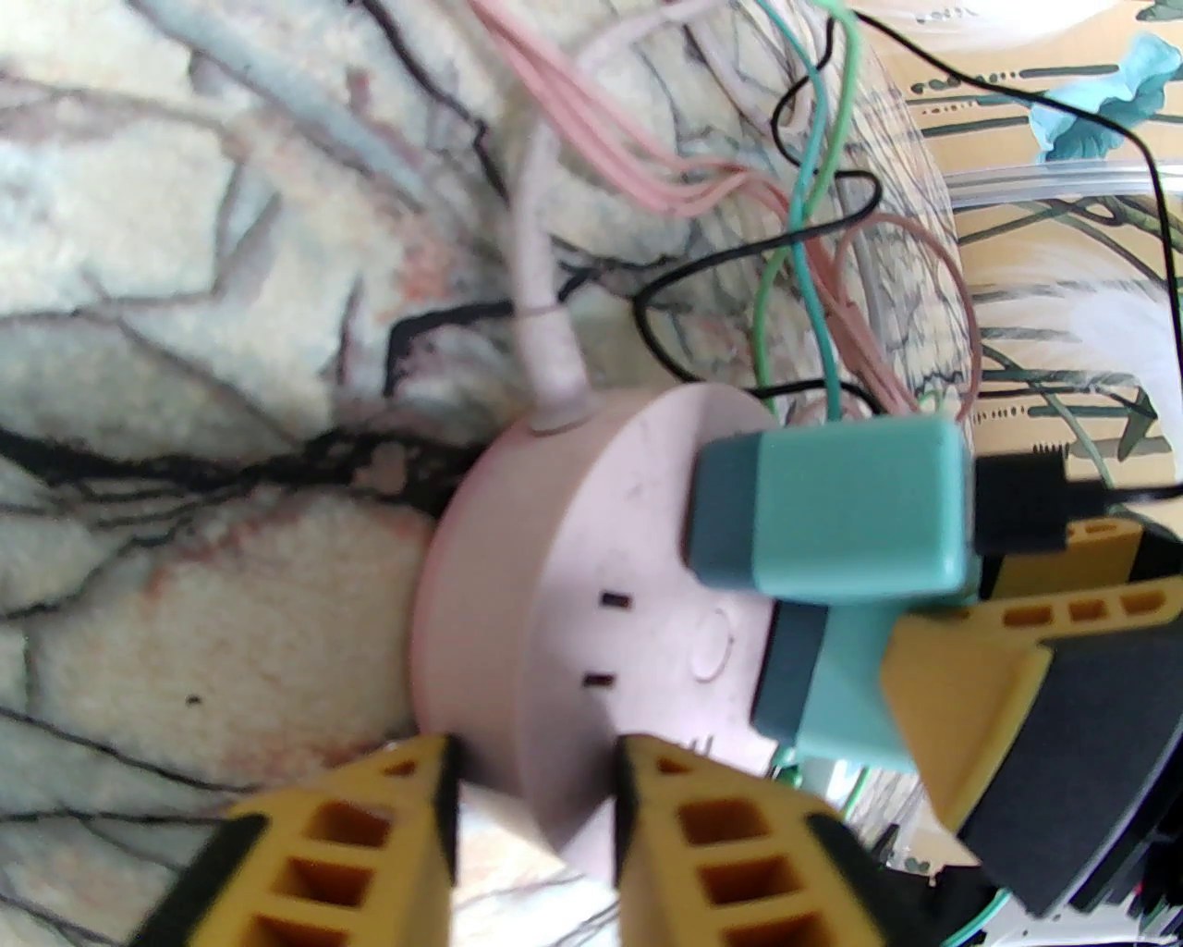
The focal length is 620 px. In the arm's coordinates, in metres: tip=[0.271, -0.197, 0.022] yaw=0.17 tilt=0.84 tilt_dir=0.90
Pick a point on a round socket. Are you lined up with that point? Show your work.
Round socket: at (573, 573)
Spot straight below the gripper: (506, 740)
Offset right in the picture ≈ 0.002 m
Offset up in the picture ≈ 0.028 m
Picture right, in the arm's axes = (cos(yaw), sin(yaw)) = (cos(0.17), sin(0.17)) = (0.986, 0.169)
Picture up, in the arm's axes = (-sin(yaw), cos(yaw)) = (-0.169, 0.986)
Move = offset right · picture right + offset up · picture up = 0.002 · (0.986, 0.169) + 0.028 · (-0.169, 0.986) = (-0.003, 0.028) m
Goal = tip + move = (0.271, -0.197) + (-0.003, 0.028) = (0.268, -0.169) m
Length of the move = √((-0.003)² + 0.028²) = 0.028 m
Lined up (within 0.02 m)? 0.028 ≥ 0.02, so no
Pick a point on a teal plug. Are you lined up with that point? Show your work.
Teal plug: at (832, 509)
Spot straight below the gripper: (506, 740)
Offset right in the picture ≈ 0.024 m
Offset up in the picture ≈ 0.038 m
Picture right, in the arm's axes = (cos(yaw), sin(yaw)) = (cos(0.17), sin(0.17)) = (0.986, 0.169)
Picture up, in the arm's axes = (-sin(yaw), cos(yaw)) = (-0.169, 0.986)
Move = offset right · picture right + offset up · picture up = 0.024 · (0.986, 0.169) + 0.038 · (-0.169, 0.986) = (0.017, 0.042) m
Goal = tip + move = (0.271, -0.197) + (0.017, 0.042) = (0.288, -0.155) m
Length of the move = √(0.017² + 0.042²) = 0.045 m
Lined up (within 0.02 m)? 0.045 ≥ 0.02, so no
